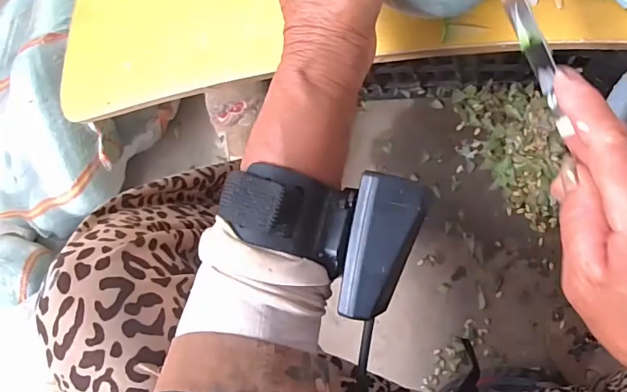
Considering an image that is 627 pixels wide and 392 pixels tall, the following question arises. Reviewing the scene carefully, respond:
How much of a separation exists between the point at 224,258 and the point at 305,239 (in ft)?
0.126

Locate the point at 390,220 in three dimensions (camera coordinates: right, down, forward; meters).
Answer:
(0.035, 0.011, 0.223)

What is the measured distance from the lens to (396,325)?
0.603 metres

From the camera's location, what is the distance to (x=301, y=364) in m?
0.220

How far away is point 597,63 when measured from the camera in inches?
17.25

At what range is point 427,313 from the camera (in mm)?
598

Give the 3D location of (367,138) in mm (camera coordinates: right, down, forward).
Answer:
(67, -73, 635)

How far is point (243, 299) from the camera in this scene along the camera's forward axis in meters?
0.211

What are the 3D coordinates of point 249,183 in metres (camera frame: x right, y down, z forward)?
(-0.028, -0.006, 0.217)

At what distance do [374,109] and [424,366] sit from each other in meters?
0.339

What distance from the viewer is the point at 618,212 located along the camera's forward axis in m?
0.157

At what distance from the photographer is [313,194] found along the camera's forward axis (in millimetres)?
226

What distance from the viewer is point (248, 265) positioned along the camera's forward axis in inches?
8.36

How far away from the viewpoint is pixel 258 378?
8.03 inches
